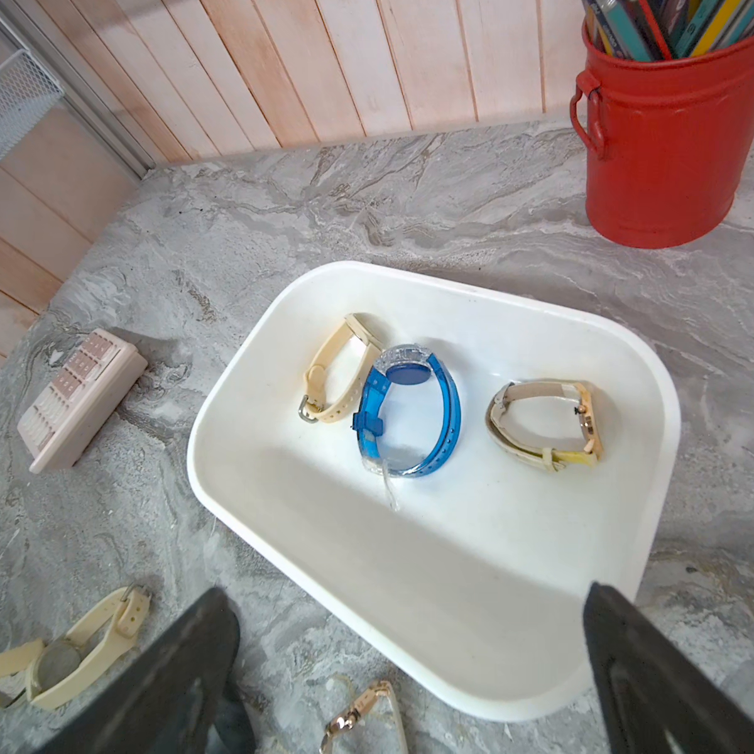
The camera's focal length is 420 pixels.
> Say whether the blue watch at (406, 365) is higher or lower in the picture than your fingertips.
higher
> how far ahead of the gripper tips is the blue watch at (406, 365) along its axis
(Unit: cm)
approximately 18.1 centimetres
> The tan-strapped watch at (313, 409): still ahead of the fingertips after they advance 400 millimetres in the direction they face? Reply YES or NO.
NO
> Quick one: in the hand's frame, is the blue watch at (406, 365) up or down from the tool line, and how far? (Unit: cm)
down by 2.9 centimetres
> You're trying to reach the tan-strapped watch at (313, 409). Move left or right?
left
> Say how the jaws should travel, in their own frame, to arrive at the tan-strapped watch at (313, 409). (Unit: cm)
left by 7.4 centimetres / down by 7.2 centimetres / forward by 20.0 centimetres
